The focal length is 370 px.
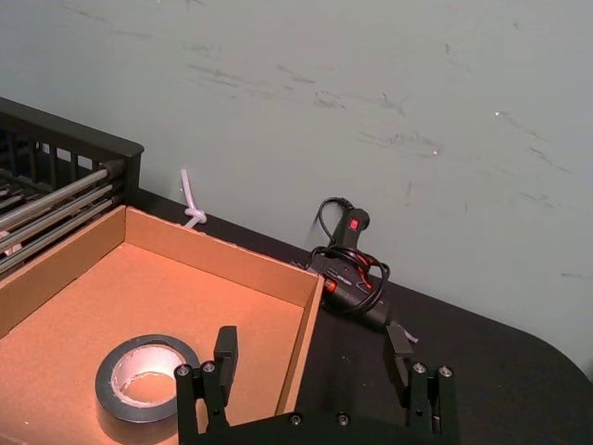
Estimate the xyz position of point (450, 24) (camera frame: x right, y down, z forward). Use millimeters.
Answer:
(128, -171, 304)

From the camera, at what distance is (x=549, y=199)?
0.34m

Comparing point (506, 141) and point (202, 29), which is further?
point (202, 29)

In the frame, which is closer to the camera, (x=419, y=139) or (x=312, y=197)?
(x=419, y=139)

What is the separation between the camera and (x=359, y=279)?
34.3 cm

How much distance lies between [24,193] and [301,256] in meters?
0.29

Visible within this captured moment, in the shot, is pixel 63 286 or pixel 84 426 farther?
pixel 63 286

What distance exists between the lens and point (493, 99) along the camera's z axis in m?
0.32

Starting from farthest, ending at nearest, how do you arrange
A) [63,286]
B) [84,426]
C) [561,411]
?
[561,411] → [63,286] → [84,426]

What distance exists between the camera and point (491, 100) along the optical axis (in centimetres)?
32.0

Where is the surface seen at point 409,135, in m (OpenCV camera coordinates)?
(0.106, -0.089, 0.351)

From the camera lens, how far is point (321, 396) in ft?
0.88

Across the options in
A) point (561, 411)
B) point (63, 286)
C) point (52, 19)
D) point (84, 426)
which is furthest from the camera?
point (52, 19)

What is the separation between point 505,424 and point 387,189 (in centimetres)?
22.8

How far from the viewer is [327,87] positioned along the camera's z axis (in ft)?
1.15

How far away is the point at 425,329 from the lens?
1.192 ft

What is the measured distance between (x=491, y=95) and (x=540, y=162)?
0.08m

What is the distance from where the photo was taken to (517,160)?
0.34m

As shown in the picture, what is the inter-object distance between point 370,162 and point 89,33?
13.12 inches

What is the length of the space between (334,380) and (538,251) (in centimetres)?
25.2

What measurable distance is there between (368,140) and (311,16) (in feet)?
0.41

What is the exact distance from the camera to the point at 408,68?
1.071 feet

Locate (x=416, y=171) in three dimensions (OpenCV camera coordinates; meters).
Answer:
(0.117, -0.056, 0.363)
